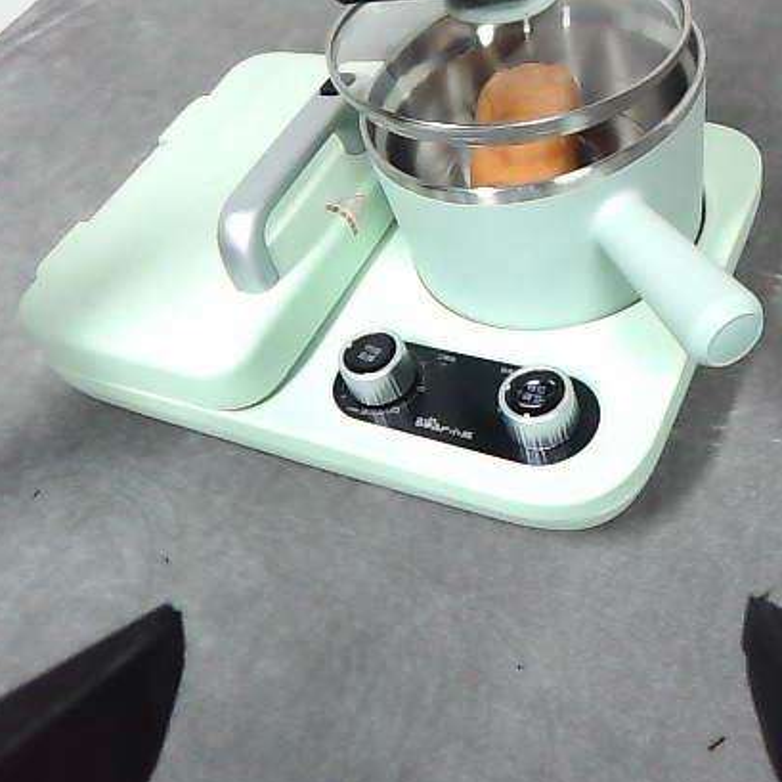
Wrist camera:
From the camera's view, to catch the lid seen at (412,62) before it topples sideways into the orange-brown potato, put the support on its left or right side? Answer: right
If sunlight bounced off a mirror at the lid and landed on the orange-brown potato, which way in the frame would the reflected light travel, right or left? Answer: right
